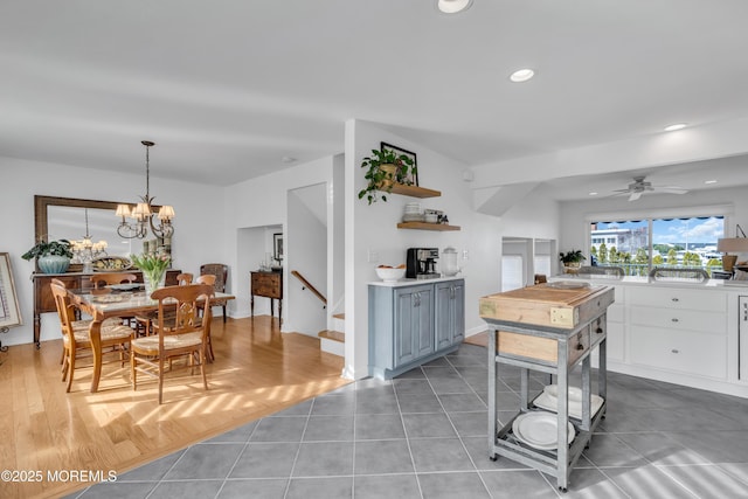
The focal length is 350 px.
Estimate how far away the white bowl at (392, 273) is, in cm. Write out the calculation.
Edges: (375, 271), (405, 271)
Physical size ≈ 27.7 cm
Size in the image = 405 - 375 = 30 px
Distance = focal length · physical size / size in the image = 350 · 27.7 / 30 = 323.2 cm
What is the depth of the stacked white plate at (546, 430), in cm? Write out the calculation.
Edges: (512, 423), (574, 437)
Physical size ≈ 38.1 cm
Size in the image = √((574 - 512)² + (437 - 423)²) = 64 px
Distance = focal length · physical size / size in the image = 350 · 38.1 / 64 = 208.4 cm
